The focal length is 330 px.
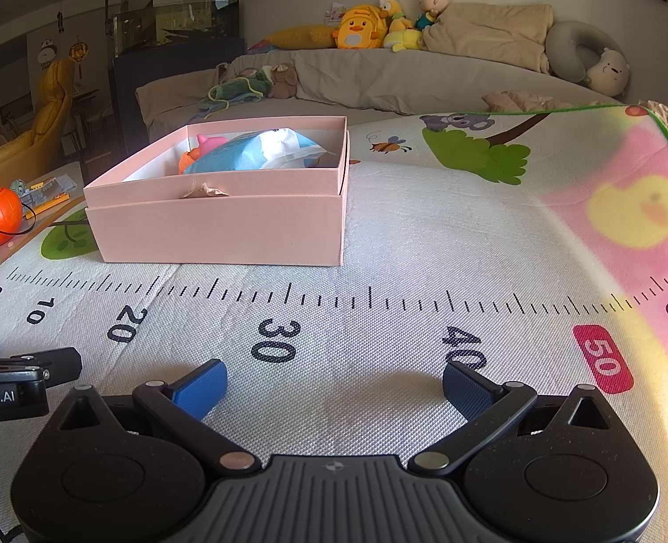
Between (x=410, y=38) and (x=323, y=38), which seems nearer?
(x=410, y=38)

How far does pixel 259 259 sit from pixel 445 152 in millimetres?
432

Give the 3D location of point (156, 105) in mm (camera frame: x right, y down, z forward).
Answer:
(-1080, -1026, 1625)

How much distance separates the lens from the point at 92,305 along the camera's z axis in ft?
0.61

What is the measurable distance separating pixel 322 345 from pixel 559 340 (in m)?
0.14

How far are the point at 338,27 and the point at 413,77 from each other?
59.5cm

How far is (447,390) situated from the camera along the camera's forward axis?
0.14 meters

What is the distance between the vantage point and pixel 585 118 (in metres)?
0.36

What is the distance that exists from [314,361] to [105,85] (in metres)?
4.40

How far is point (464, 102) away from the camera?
94.9 centimetres

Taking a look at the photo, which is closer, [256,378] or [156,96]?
[256,378]

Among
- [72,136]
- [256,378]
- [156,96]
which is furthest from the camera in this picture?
[72,136]

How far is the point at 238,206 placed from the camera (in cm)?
19.5

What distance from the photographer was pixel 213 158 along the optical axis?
0.760 feet

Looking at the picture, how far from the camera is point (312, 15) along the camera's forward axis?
58.92 inches

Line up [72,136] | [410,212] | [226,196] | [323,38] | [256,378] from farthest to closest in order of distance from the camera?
1. [72,136]
2. [323,38]
3. [410,212]
4. [226,196]
5. [256,378]

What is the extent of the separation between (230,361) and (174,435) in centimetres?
9.9

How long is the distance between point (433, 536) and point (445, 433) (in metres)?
0.10

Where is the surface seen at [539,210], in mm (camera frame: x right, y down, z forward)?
(228, -70, 312)

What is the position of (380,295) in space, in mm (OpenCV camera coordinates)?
(28, 15, 200)

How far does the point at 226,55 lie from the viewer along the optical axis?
6.302ft

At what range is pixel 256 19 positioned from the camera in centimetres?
182.0

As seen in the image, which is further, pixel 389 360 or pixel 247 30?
pixel 247 30
